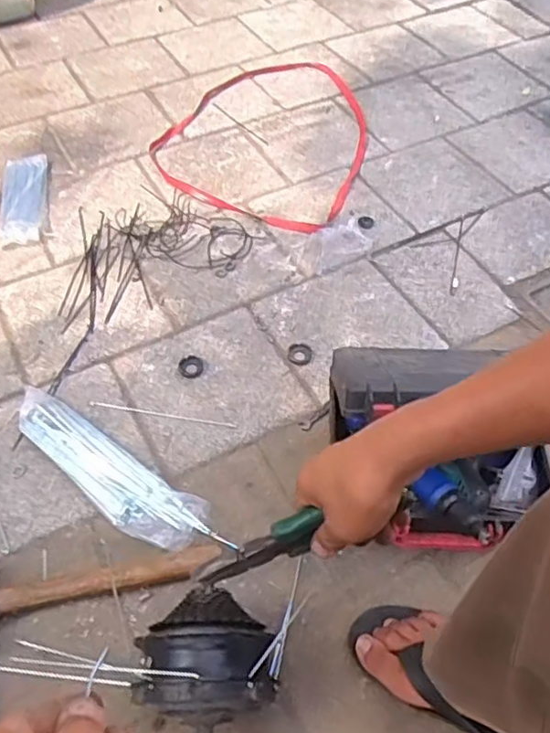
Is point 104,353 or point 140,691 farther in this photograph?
point 104,353

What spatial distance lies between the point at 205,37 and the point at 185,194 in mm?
569

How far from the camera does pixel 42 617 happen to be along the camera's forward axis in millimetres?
744

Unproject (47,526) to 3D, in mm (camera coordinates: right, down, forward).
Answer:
(-298, 210, 826)

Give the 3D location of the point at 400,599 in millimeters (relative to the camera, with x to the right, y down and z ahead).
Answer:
(156, 288, 780)

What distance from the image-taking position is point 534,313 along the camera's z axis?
1080 millimetres

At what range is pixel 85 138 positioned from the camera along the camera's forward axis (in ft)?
4.29

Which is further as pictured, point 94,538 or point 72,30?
point 72,30

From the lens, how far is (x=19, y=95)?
1.39m

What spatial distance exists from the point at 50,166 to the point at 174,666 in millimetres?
1003

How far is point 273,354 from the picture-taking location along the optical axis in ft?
3.27

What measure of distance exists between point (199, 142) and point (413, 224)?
1.585 feet

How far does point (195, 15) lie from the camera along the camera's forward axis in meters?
1.56

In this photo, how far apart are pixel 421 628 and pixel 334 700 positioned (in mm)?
126

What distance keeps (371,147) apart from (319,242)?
324 millimetres

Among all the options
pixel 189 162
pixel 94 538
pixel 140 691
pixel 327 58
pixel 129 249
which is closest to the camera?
pixel 140 691

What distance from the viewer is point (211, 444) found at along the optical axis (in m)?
0.90

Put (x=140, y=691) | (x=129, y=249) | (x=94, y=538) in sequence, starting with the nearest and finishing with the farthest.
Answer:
(x=140, y=691) < (x=94, y=538) < (x=129, y=249)

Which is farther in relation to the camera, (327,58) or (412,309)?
(327,58)

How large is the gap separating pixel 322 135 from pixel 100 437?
2.666 feet

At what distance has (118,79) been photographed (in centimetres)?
144.1

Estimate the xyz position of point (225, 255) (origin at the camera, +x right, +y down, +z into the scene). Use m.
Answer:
(-0.088, -0.196, 1.104)

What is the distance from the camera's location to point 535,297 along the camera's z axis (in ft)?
3.60
